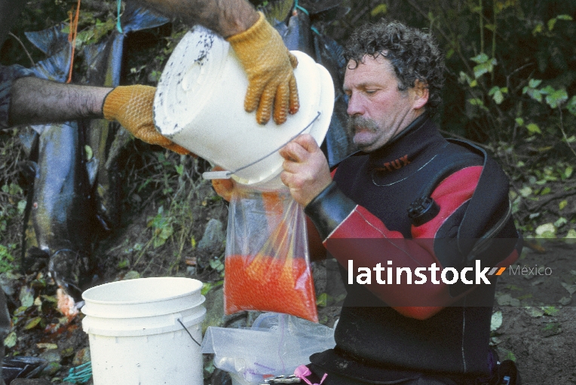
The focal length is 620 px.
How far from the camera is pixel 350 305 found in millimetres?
2154

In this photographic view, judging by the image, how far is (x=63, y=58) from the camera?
178 inches

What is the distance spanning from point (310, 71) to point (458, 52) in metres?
3.30

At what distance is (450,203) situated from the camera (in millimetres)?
1848

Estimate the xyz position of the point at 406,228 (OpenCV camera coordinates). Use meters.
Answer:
(0.38, 0.12, 1.99)

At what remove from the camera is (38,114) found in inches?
95.1

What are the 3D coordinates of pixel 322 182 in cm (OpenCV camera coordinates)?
(10, -3, 184)

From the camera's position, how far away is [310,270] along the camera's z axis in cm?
209

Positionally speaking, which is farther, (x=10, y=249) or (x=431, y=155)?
(x=10, y=249)

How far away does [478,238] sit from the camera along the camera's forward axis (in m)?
1.79

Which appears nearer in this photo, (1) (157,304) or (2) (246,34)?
(2) (246,34)

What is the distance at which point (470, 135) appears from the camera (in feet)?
17.5

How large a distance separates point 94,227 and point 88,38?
1.44 m

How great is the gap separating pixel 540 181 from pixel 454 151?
9.95ft

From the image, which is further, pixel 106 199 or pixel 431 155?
pixel 106 199

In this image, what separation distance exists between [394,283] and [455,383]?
0.43m

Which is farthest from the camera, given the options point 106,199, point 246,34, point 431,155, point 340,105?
point 106,199

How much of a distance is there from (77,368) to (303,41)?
2.31 metres

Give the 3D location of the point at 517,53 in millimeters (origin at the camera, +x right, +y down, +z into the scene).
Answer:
(1975, -1193, 5299)

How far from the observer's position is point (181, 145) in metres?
1.95

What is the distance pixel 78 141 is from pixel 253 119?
115 inches

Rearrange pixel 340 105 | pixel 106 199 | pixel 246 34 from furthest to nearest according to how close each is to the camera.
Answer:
pixel 106 199 > pixel 340 105 > pixel 246 34

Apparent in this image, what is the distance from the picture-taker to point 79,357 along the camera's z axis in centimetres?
382
